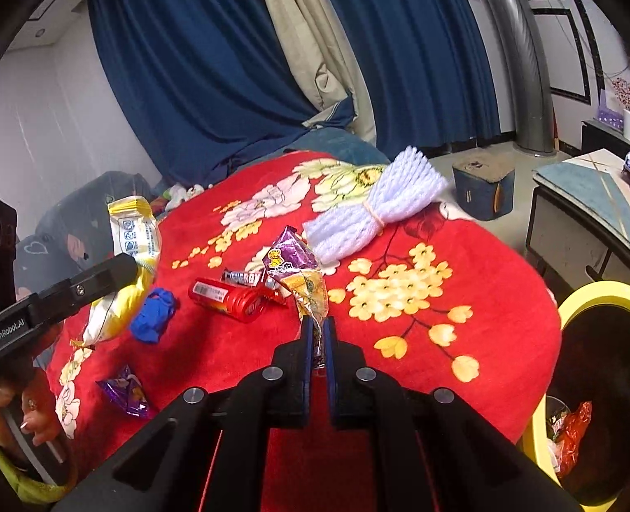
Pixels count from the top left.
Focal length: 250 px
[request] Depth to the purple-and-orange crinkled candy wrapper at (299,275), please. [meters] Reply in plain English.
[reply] It's 0.135 m away.
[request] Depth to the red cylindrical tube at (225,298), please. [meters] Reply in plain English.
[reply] 0.215 m, roughly.
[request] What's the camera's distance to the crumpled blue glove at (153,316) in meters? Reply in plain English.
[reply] Approximately 0.230 m.
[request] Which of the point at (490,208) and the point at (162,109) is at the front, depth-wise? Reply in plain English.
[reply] It's the point at (490,208).
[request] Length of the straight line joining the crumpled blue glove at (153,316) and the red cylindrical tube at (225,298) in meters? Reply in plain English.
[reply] The distance is about 0.101 m.
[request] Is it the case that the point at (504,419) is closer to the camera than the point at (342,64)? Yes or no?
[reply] Yes
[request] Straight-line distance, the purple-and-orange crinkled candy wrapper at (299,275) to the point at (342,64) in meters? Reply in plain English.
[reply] About 1.573 m apart.
